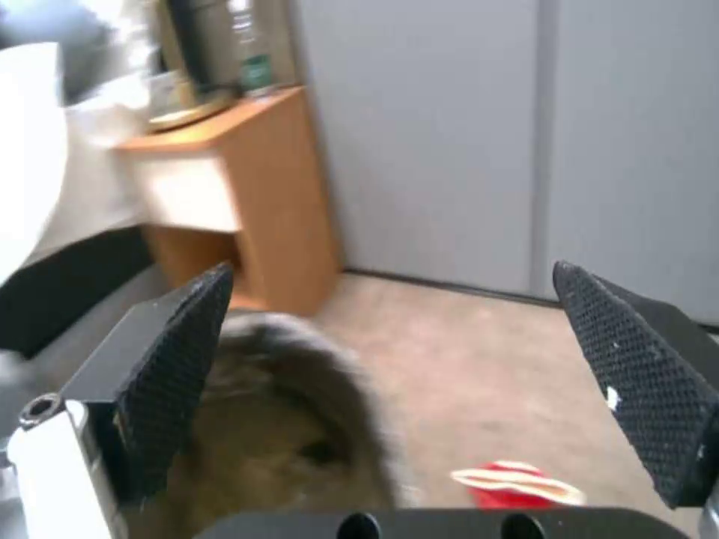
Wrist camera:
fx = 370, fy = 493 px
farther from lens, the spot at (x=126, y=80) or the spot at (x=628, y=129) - the spot at (x=126, y=80)
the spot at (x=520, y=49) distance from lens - 69 centimetres
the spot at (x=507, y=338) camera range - 83 centimetres
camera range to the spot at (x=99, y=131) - 89 centimetres
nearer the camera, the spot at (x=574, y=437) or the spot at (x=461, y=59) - the spot at (x=574, y=437)
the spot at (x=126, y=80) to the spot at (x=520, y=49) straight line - 96 centimetres
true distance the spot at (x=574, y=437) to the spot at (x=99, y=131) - 116 centimetres
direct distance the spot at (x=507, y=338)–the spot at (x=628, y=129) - 39 centimetres
